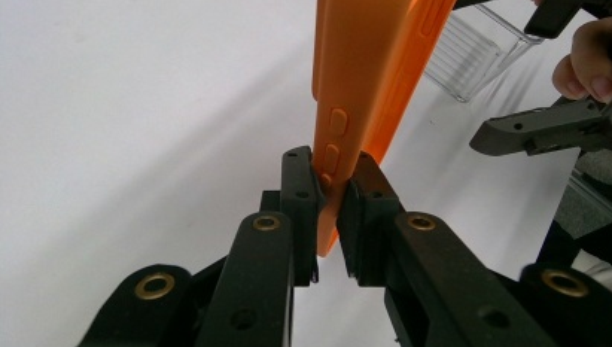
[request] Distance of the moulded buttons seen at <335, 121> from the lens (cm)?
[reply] 7.7 cm
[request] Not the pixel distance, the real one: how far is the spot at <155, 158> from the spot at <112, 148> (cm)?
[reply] 2.7 cm
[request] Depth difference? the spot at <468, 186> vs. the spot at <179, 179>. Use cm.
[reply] 4.6 cm
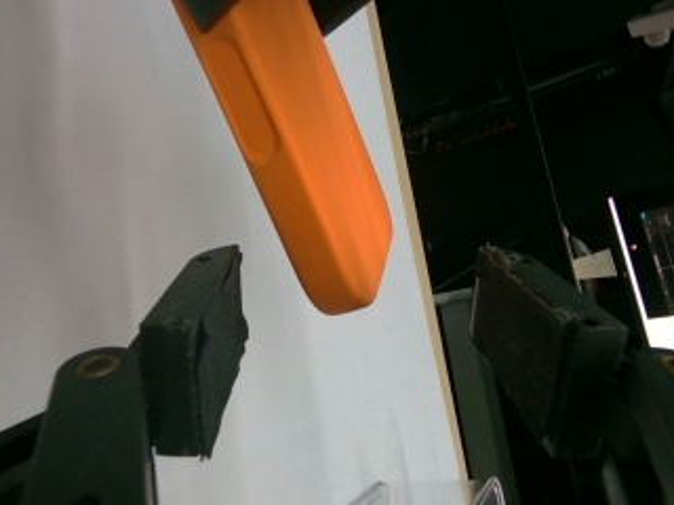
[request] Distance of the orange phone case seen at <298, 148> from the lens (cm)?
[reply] 8.9 cm
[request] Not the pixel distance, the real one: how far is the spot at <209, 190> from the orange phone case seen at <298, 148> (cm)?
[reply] 14.4 cm
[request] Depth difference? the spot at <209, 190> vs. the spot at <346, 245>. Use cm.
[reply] 12.5 cm
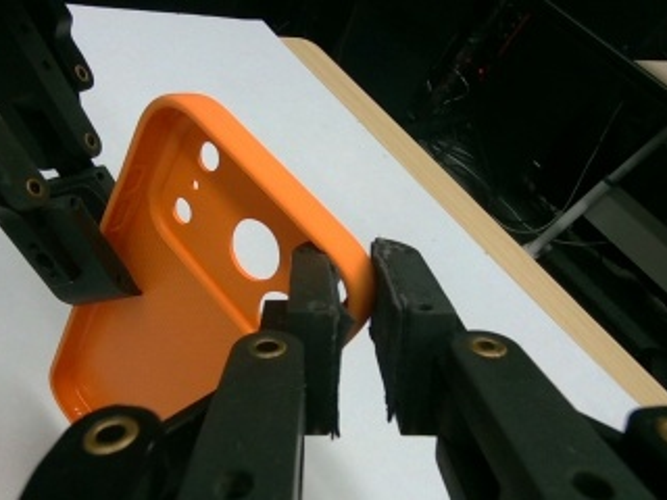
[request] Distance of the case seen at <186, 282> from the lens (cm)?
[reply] 13.4 cm
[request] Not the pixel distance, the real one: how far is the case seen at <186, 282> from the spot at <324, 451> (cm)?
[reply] 15.8 cm
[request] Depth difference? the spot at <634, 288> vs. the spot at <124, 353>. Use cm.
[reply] 177.0 cm
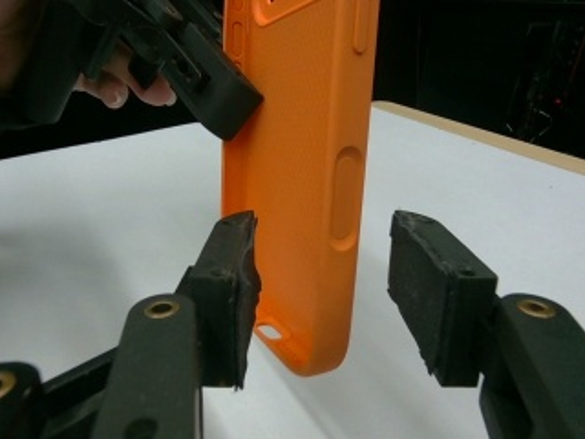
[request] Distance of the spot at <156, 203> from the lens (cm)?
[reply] 34.5 cm
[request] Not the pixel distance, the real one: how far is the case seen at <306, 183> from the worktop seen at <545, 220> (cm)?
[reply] 27.2 cm
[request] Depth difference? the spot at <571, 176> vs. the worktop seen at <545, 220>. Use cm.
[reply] 6.6 cm
